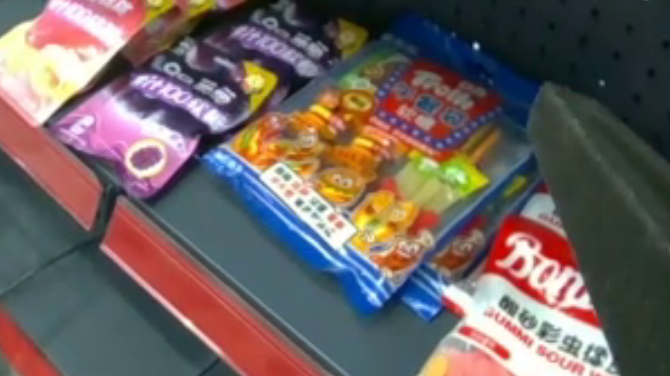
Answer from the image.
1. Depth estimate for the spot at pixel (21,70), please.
About 59.0cm
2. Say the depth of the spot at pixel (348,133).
About 53.9cm
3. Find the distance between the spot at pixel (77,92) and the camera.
About 58.1cm
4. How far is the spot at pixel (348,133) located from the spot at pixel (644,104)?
About 20.9cm
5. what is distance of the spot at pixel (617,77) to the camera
About 57.3cm
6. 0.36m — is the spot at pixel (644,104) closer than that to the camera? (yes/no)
No
